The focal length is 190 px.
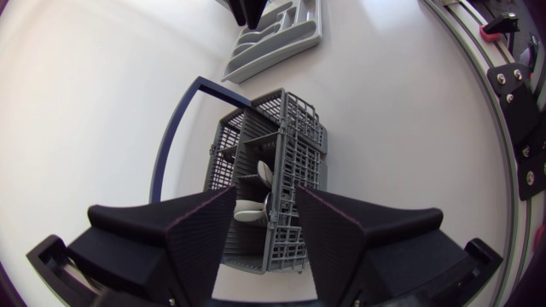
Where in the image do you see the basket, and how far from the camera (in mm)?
(294,146), 221 mm

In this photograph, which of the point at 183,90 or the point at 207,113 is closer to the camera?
the point at 207,113

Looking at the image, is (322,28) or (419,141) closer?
(419,141)

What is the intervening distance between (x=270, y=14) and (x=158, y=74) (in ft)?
1.744

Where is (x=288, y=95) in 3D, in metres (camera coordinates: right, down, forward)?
(0.030, -0.055, 0.241)

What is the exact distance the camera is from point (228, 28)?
1.078 metres

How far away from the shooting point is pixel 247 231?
23.1cm

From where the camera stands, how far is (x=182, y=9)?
847mm

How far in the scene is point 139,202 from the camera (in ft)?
1.881

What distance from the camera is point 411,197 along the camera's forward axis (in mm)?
177

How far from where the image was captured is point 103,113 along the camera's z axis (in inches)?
20.89

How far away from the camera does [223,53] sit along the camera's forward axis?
1012mm

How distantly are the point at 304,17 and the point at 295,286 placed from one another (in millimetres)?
645

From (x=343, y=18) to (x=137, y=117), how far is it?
0.763 metres

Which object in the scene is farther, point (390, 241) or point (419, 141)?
point (419, 141)

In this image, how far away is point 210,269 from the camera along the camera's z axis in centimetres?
7.3

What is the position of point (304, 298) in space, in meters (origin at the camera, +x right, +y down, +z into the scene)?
(0.059, 0.234, 0.209)

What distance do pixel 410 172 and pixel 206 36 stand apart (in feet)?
3.629
